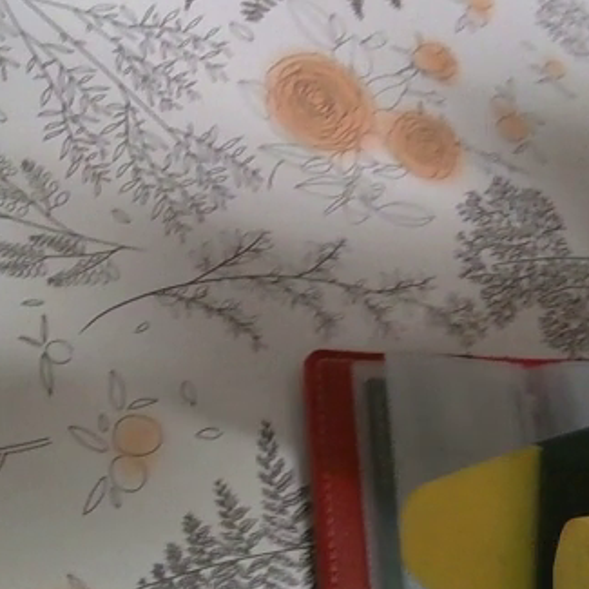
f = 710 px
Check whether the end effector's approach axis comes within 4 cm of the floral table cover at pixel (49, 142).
no

